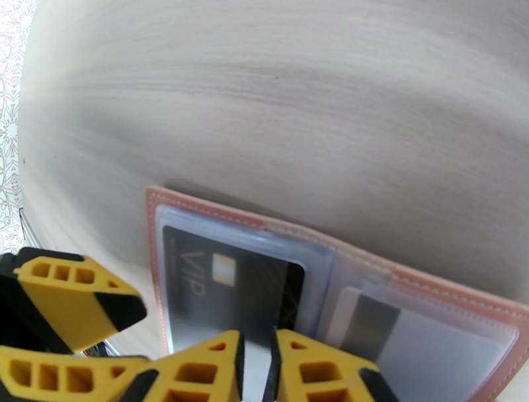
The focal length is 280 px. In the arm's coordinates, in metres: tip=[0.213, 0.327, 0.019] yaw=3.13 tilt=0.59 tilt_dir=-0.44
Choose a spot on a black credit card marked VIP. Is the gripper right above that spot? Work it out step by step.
Black credit card marked VIP: at (251, 291)
Where the gripper would land: (271, 341)
Gap right in the image ≈ -0.007 m
Gap up in the image ≈ 0.019 m
Image right, in the arm's axes = (cos(yaw), sin(yaw)) = (cos(3.13), sin(3.13)) = (-1.000, 0.012)
Image up, in the arm's axes = (-sin(yaw), cos(yaw)) = (-0.012, -1.000)
Move = gap right · image right + gap up · image up = -0.007 · (-1.000, 0.012) + 0.019 · (-0.012, -1.000) = (0.007, -0.019) m
Target = tip + move = (0.213, 0.327) + (0.007, -0.019) = (0.220, 0.308) m
Distance to move = √(0.007² + (-0.019)²) = 0.02025 m
Lined up (within 0.02 m)? 0.02025 ≥ 0.02, so no
